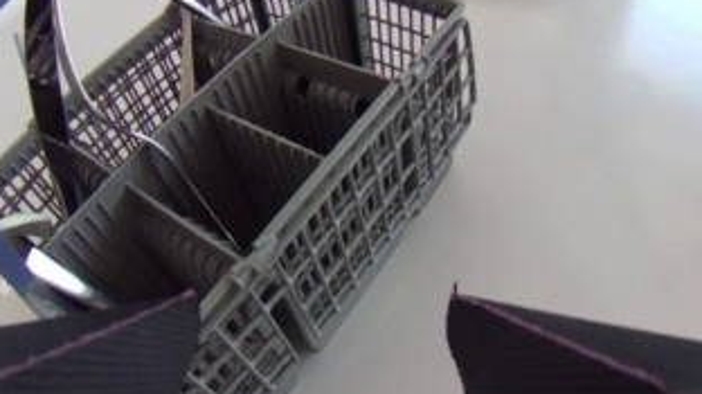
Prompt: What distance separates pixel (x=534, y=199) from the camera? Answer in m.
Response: It's about 0.298 m away.

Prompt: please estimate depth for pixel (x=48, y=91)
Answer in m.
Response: Somewhere near 0.174 m.

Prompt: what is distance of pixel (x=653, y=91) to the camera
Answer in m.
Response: Looks like 0.340 m.

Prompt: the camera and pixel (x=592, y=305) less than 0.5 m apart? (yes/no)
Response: Yes.

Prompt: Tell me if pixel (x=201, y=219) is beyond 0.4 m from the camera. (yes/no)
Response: No.

